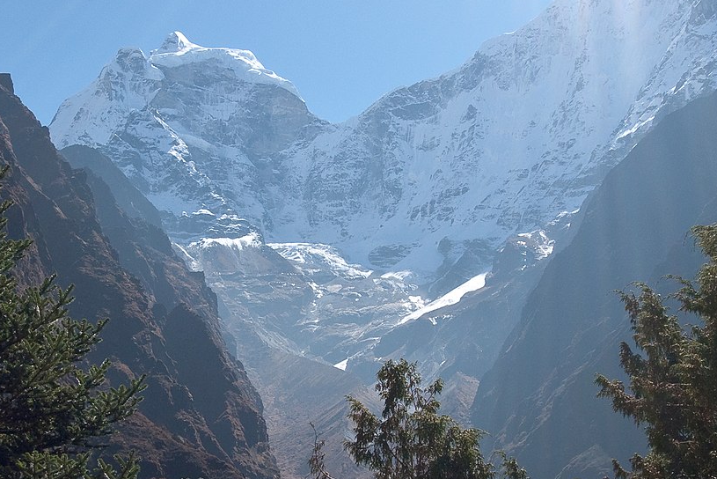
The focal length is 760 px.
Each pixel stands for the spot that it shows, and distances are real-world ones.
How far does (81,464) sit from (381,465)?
5774mm

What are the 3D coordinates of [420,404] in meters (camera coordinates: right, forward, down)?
(1.11, 13.72, 3.04)

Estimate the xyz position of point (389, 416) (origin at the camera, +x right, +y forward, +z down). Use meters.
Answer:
(0.56, 13.77, 3.28)

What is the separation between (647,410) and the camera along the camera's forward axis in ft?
45.5

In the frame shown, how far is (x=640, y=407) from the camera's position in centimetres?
1491

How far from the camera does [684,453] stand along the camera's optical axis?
10683 millimetres

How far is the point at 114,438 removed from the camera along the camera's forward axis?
245ft

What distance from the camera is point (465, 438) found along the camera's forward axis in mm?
13147

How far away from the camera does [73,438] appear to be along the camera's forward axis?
31.3 feet

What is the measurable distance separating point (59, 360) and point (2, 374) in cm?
86

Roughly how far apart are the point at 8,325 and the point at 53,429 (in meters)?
1.60

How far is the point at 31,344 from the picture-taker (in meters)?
8.99

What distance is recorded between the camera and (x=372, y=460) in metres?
13.4

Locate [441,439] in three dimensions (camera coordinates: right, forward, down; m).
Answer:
(1.44, 13.12, 3.54)

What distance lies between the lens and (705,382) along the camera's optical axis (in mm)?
9706
